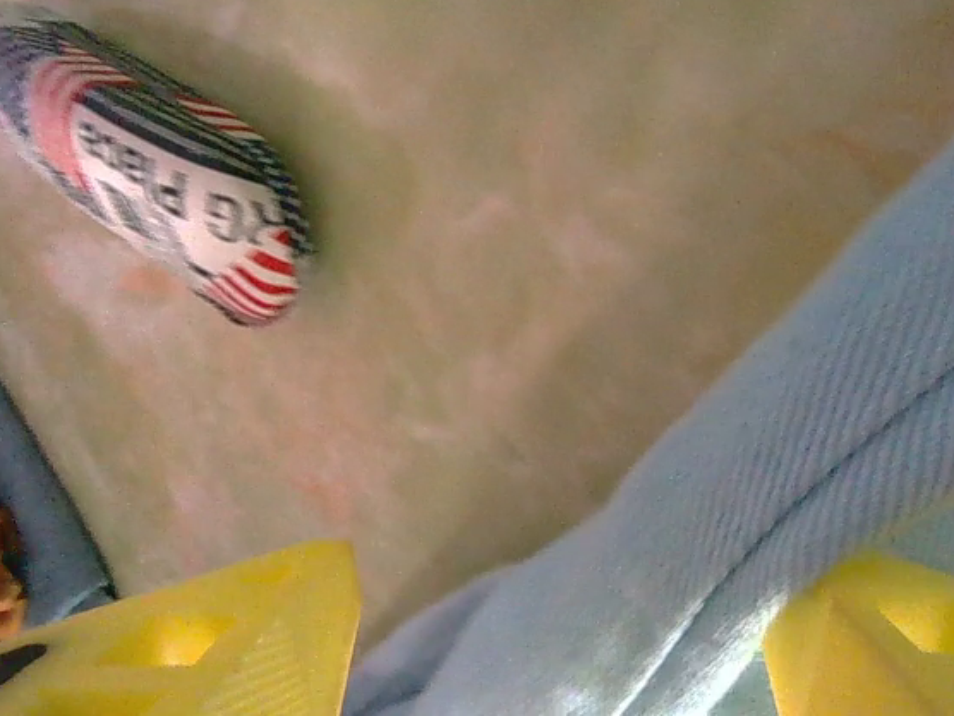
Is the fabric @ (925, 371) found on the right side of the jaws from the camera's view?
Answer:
Yes
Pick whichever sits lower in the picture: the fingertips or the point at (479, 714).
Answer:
The point at (479, 714)
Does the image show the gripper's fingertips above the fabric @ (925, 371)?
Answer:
No
